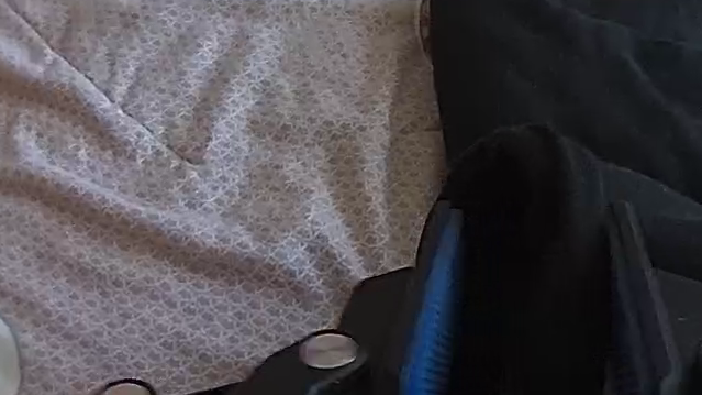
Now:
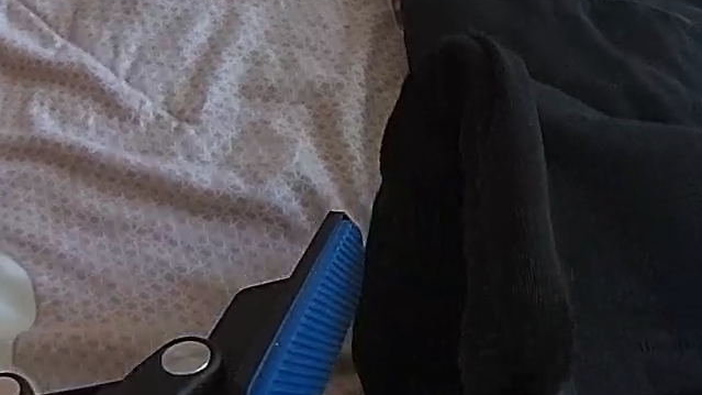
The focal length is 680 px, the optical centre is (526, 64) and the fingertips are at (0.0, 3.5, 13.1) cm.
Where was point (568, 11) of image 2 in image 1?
[612, 52]
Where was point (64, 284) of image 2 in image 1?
[50, 346]
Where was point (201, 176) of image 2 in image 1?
[204, 229]
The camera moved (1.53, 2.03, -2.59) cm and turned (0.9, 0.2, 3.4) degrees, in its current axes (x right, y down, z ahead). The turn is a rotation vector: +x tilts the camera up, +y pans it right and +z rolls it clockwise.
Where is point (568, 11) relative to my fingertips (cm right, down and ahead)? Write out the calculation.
Match in image 1: (612, 52)
Lens distortion: small
With the camera's turn undone = (612, 52) rotated by (-0.9, -0.2, -3.4) degrees = (609, 58)
Parallax in y = 58 - 11 = 47 px
Pixels from centre = 58 - 64 = -6 px
Depth = (focal length * move down - pixels from centre * move ahead) / parallax = (680 * 2.03 - (-6) * (-2.59)) / 47 = (1380.4 - 15.54) / 47 = 1364.86 / 47 = 29.0 cm
Right of the camera = (x - centre x) * depth / focal length = (568 - 526) * 29.0 / 680 = 1.8 cm
Down from the camera = (y - centre y) * depth / focal length = (11 - 64) * 29.0 / 680 = -2.3 cm
From the fingertips = (right, down, depth) - fingertips = (1.8, -2.3, 29.0) - (0.0, 3.5, 13.1) = (1.8, -5.8, 15.9) cm
If I closed now, would that point be between the fingertips? no
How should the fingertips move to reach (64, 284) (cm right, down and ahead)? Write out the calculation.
Match in image 1: (50, 346)
Lens distortion: too large to triangulate
Estimated depth: about 16.8 cm
Right of the camera: about -14.5 cm
Down from the camera: about 6.9 cm
From the fingertips = (right, down, depth) - fingertips = (-14.5, 6.9, 16.8) - (0.0, 3.5, 13.1) = (-14.5, 3.4, 3.7) cm
If I closed now, would that point be between the fingertips? no
